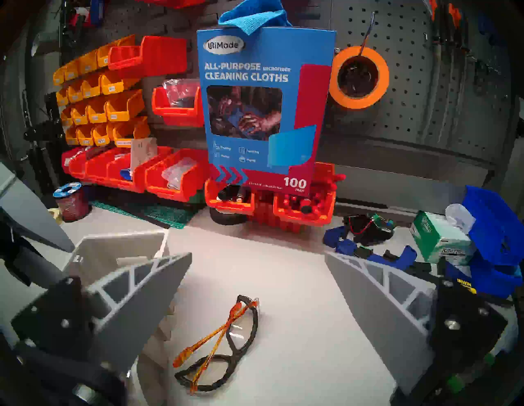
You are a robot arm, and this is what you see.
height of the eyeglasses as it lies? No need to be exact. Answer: ~5 cm
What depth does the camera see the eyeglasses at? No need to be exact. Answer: ~29 cm
